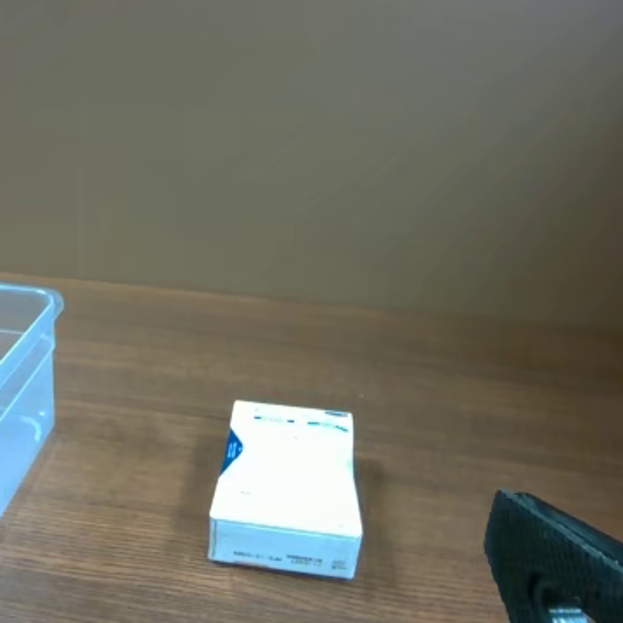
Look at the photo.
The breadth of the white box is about 7.8 centimeters.
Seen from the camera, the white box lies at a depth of 29.4 centimeters.
